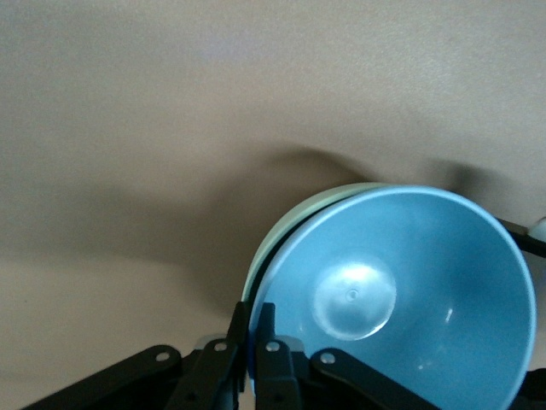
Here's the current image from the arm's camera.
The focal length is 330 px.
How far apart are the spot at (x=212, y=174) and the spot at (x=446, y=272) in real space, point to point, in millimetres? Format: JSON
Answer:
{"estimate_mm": 141}
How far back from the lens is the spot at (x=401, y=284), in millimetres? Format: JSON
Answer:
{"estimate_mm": 195}
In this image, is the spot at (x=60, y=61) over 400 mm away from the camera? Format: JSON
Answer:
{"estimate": false}
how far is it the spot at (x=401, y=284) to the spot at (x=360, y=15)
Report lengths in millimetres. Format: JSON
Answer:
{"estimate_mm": 148}
